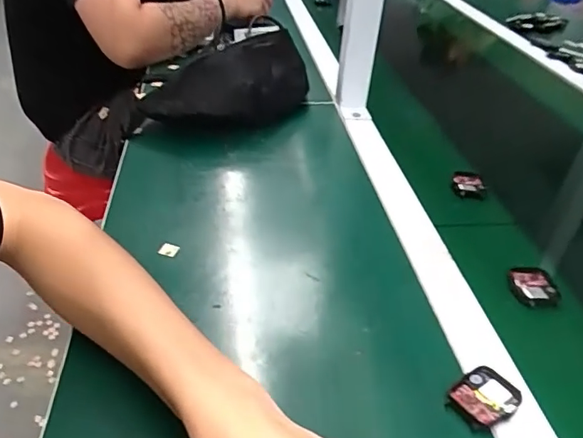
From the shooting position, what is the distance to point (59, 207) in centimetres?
40.4

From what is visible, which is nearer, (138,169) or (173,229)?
(173,229)

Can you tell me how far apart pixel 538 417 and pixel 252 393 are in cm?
19.5

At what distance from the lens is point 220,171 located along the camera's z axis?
598 millimetres

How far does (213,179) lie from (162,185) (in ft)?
0.193

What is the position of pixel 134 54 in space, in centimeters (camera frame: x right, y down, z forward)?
(-29.1, -30.3, 91.5)

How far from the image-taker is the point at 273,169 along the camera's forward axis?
0.625 metres

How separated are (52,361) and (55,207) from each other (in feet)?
3.293

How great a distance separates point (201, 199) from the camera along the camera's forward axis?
20.97 inches

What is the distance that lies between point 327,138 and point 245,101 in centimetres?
12.5

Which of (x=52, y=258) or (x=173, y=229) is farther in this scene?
(x=173, y=229)

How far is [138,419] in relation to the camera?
0.312m

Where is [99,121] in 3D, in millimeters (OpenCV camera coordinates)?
(-416, -211, 1062)

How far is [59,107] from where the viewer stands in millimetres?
1077

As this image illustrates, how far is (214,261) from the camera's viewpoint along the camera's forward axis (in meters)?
0.456

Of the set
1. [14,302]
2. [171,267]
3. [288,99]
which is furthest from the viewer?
[14,302]

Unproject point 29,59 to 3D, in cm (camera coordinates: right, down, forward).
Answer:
(-54.9, -33.4, 102.7)

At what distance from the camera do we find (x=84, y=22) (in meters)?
0.910

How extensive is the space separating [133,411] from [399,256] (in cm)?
27.6

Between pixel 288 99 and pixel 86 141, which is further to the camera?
pixel 86 141

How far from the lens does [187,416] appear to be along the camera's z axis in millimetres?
275

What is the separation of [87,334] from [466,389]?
27.6 cm

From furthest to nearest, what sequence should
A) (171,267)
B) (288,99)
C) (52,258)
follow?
(288,99) > (171,267) > (52,258)
